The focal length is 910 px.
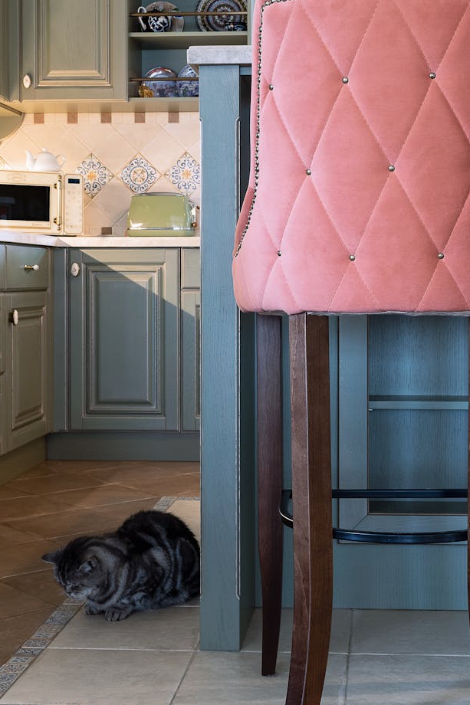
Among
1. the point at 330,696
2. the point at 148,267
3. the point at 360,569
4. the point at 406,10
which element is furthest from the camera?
the point at 148,267

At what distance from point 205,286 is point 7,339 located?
1.75 meters

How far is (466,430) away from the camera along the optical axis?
189 centimetres

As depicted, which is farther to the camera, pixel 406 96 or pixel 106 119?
pixel 106 119

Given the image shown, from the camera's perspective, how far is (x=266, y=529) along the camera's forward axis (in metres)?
1.57

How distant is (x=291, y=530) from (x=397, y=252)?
2.94ft

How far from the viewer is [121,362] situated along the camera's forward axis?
3.75 m

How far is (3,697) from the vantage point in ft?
5.01

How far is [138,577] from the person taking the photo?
1932 mm

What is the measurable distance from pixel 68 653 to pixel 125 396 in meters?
2.08

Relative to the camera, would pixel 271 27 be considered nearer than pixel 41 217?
Yes

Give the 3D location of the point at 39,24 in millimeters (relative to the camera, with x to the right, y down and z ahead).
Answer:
(-883, -1484, 4032)

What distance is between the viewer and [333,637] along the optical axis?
1772 mm

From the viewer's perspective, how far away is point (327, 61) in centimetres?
120

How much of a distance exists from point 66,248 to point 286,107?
103 inches

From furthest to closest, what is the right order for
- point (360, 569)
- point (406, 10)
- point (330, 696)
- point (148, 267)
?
1. point (148, 267)
2. point (360, 569)
3. point (330, 696)
4. point (406, 10)

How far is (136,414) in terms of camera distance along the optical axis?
148 inches

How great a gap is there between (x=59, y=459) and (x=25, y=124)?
1.64m

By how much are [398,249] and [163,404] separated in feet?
8.63

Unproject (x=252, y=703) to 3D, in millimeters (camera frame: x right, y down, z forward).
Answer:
(29, 574, 1502)

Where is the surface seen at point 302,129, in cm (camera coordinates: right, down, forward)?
(9, -30, 122)

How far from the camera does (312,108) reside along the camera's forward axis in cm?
121

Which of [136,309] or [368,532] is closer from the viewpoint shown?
[368,532]
